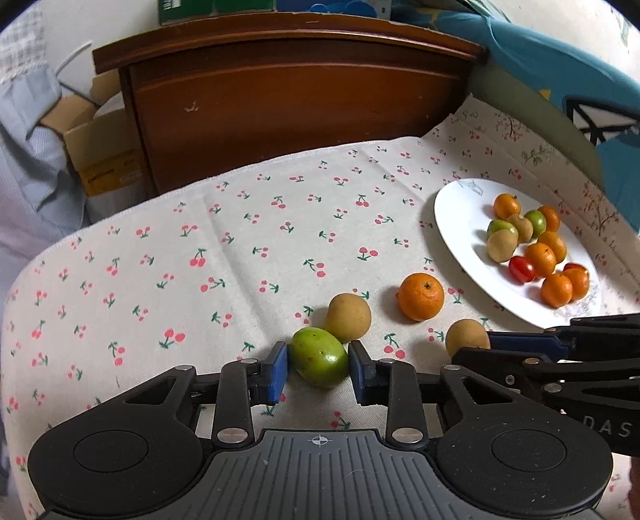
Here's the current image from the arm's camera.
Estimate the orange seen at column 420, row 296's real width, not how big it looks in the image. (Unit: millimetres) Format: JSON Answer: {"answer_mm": 31}
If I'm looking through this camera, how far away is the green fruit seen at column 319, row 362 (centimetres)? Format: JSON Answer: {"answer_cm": 15}
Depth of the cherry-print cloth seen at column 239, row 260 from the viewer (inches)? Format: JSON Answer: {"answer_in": 8}
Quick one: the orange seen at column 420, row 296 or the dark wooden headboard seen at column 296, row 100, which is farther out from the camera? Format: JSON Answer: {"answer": "dark wooden headboard"}
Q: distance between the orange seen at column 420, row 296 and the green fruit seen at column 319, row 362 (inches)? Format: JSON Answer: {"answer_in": 3}
